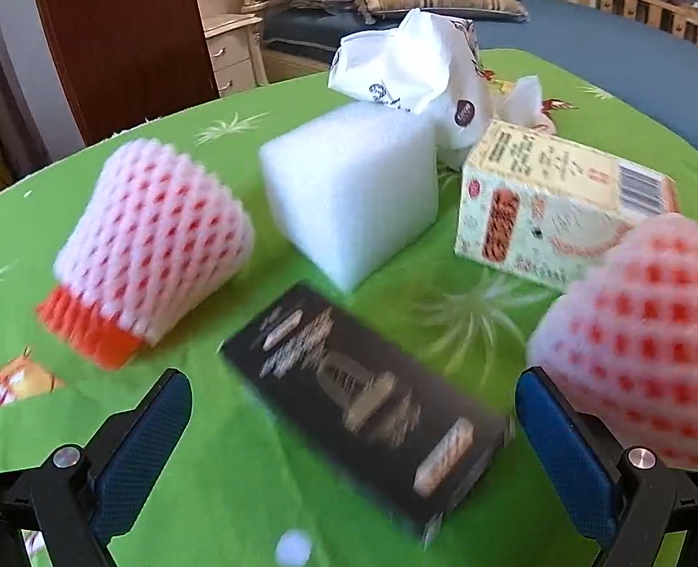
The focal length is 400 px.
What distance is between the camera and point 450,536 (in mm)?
110

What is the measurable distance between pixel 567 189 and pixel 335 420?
0.12m

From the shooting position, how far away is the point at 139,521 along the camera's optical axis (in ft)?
0.39

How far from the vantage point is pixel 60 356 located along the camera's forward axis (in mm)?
174

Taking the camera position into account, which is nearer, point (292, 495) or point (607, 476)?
point (607, 476)

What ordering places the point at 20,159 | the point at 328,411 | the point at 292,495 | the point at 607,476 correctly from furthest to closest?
1. the point at 20,159
2. the point at 292,495
3. the point at 328,411
4. the point at 607,476

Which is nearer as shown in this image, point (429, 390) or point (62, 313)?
point (429, 390)

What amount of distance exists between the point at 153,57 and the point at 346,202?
0.64m

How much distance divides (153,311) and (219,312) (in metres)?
0.04

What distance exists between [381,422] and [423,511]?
27 millimetres

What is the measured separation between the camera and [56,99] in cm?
101.8

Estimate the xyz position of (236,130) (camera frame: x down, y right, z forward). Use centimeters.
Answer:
(-13.1, -9.8, 31.9)

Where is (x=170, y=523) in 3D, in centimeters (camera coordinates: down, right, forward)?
(8.9, -6.6, 11.9)

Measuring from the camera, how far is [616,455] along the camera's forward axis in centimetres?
6.8

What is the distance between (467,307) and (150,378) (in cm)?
14.5

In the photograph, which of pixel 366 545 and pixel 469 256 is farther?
pixel 469 256

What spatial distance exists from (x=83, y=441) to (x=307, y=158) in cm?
16.0

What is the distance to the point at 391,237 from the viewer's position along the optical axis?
0.606ft

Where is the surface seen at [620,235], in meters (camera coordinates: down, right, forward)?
(-0.018, 0.106, 0.131)

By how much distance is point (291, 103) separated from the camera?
13.57 inches

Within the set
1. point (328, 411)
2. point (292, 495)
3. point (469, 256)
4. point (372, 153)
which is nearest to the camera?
point (328, 411)

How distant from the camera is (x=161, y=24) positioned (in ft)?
1.74

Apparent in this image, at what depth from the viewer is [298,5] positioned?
4.826 ft
